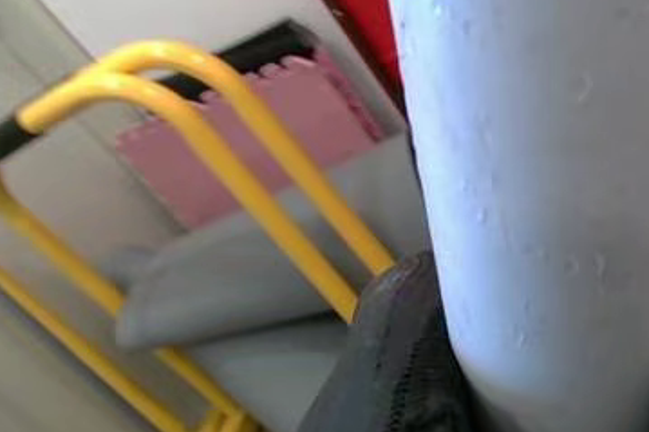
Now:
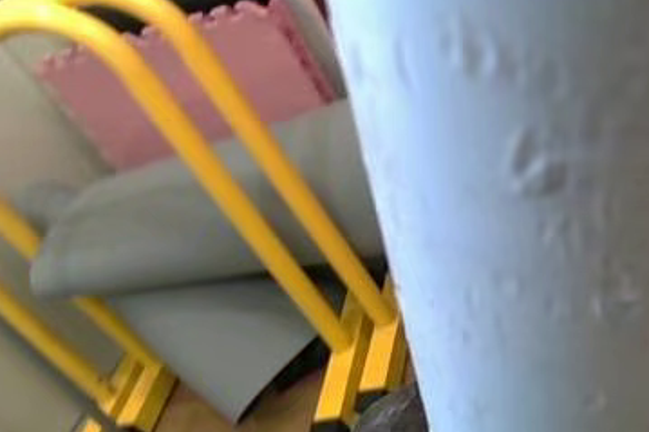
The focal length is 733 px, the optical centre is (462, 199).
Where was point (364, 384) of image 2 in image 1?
hidden
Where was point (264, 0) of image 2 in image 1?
[310, 54]
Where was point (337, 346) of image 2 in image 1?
hidden
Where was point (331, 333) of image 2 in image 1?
hidden
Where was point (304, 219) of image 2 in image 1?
[363, 254]
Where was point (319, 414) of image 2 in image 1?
out of view
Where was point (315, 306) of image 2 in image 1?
hidden
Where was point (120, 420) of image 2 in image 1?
out of view
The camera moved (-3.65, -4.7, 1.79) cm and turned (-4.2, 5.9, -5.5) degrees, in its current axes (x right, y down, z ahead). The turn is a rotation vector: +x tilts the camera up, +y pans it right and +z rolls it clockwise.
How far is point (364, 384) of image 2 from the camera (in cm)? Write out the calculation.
Same point in image 1: hidden, so can't triangulate
Estimated depth ≈ 115.6 cm
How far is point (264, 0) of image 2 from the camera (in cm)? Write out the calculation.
Same point in image 1: (310, 54)
Lens distortion: small
With the camera's turn undone = (310, 54) rotated by (4.2, -5.9, 5.5) degrees = (244, -26)
Parallax in y = -26 − 0 = -26 px
Pixels from centre = -26 − 199 = -225 px
Depth = (focal length × move down − pixels from centre × move ahead) ÷ parallax = (733 × (-4.7) − (-225) × 1.79) ÷ (-26) = (-3445.1 − (-402.75)) ÷ (-26) = -3042.35 ÷ (-26) = 117.0 cm
